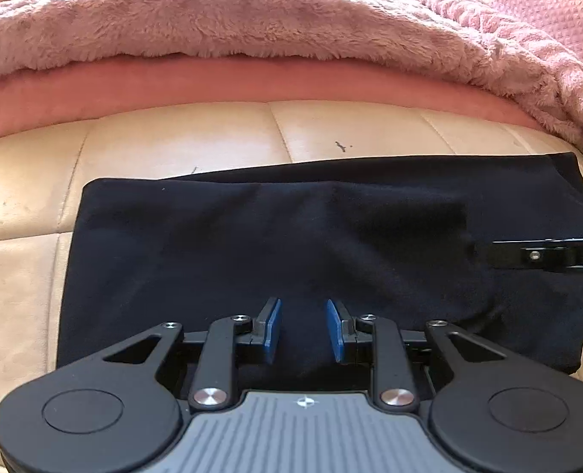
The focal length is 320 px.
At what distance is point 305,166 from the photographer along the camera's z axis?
25.9cm

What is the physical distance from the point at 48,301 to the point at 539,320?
0.377m

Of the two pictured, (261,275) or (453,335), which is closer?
(453,335)

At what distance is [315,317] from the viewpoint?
0.171 metres

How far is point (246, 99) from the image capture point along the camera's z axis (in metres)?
0.334

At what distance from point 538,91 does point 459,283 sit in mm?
601

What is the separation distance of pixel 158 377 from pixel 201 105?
0.311 meters

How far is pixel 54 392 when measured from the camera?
5.2 centimetres

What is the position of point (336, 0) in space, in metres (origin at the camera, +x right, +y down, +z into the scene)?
(0.058, -0.319, 0.343)

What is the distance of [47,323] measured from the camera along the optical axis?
0.524 feet

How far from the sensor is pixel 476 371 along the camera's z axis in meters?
0.063

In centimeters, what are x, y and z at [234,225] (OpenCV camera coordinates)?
(-3.5, -0.7, 19.4)

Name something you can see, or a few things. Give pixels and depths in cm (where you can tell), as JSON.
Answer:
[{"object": "pink fluffy blanket", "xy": [218, 8], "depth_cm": 30.5}, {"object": "cream padded leather bench", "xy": [18, 268]}]

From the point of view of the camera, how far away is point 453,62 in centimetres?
42.6

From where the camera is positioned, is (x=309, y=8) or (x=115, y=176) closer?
(x=115, y=176)

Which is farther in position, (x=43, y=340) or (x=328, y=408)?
(x=43, y=340)

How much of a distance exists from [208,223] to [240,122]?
15.7 centimetres

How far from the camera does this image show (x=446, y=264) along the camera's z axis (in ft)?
0.673
